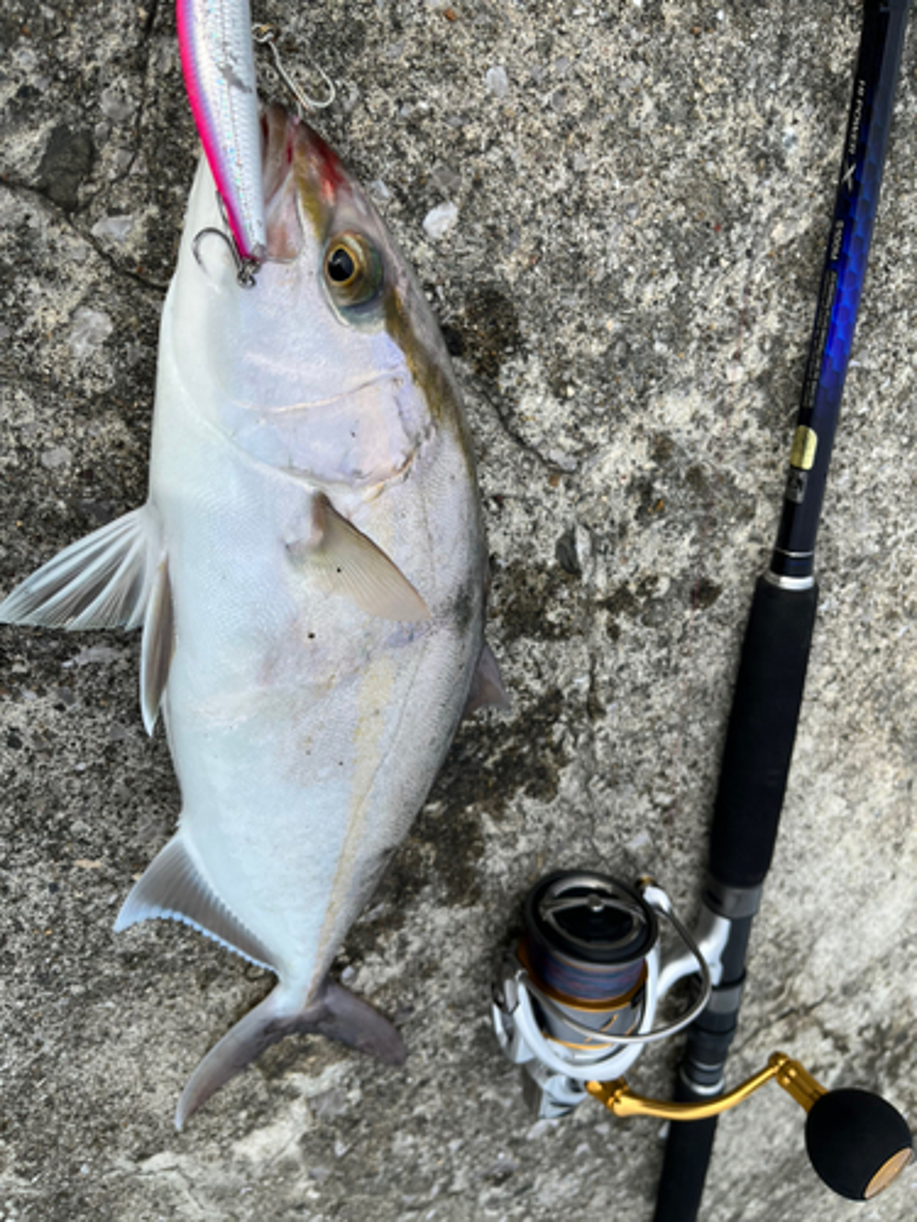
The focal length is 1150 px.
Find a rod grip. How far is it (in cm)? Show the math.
Pixel: (761, 734)
Opposite edges: (734, 885), (786, 590)
Span in the image = sqrt((786 - 734)^2 + (885 - 590)^2) = 300 px
Actual span: about 13.5 cm
Depth = focal length * actual span / span in the image = 1150 * 13.5 / 300 = 51.8 cm
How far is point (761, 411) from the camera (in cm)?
49.4
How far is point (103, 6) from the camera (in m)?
0.383
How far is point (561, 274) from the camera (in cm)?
45.2
